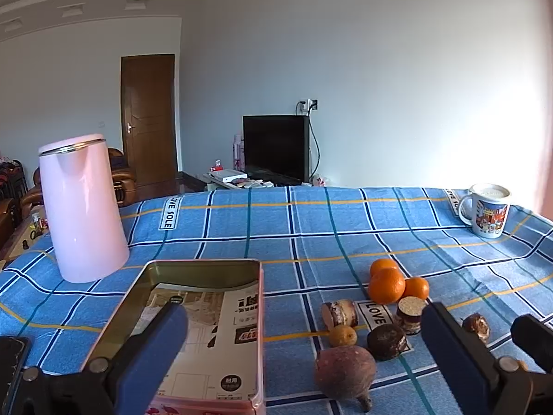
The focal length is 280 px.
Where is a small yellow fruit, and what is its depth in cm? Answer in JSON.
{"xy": [342, 334], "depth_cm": 25.4}
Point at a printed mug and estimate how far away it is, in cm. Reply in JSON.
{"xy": [488, 198], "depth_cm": 47.2}
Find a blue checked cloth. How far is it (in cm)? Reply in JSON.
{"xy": [316, 240], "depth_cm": 48.8}
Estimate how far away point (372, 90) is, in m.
1.447
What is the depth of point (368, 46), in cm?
136.4
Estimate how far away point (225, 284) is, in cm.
35.2
